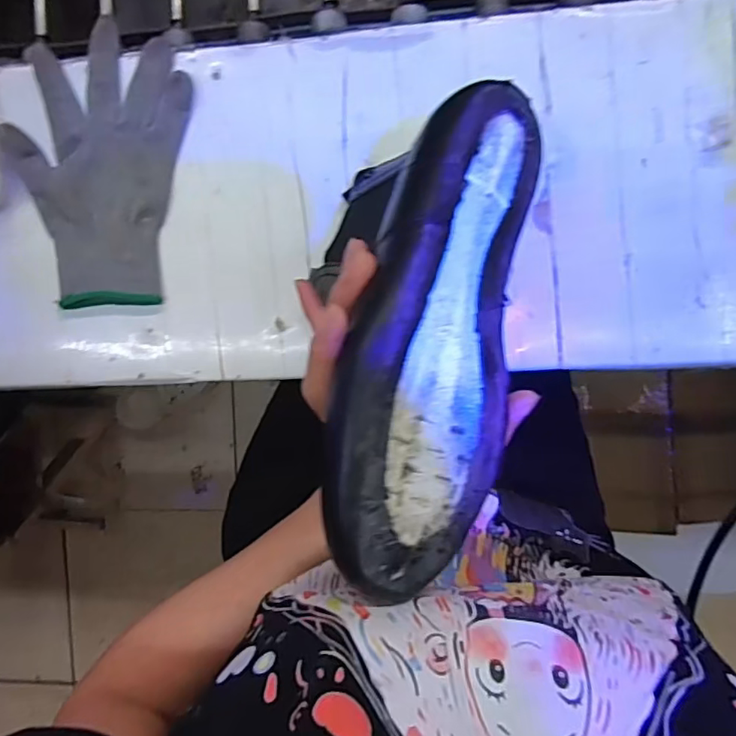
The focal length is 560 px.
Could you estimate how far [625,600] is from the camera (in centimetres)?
26.7

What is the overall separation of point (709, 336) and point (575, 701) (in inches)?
10.81

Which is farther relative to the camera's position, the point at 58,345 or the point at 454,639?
the point at 58,345

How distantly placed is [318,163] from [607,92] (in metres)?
0.19

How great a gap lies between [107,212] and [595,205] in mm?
331

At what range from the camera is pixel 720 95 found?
1.286 ft

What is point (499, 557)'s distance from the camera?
368 millimetres

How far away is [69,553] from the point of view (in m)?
1.18

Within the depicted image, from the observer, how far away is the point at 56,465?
979 mm

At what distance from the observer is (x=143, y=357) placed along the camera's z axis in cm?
39.0

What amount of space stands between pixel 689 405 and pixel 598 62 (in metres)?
0.73

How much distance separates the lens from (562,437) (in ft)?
1.65

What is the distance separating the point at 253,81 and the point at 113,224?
138mm

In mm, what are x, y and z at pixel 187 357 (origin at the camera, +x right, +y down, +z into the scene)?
(-133, -8, 390)

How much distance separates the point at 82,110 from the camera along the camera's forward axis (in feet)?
1.24

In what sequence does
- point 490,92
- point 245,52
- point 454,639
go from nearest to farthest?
point 454,639 → point 490,92 → point 245,52

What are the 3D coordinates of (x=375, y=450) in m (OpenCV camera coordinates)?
(0.000, 0.032, 0.216)

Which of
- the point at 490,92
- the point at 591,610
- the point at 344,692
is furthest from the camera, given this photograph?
the point at 490,92

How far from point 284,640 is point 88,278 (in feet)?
0.95

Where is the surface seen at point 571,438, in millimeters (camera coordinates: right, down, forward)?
(170, 62, 514)

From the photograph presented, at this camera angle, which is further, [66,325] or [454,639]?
[66,325]

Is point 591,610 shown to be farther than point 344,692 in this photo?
Yes

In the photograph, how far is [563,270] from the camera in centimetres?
39.6
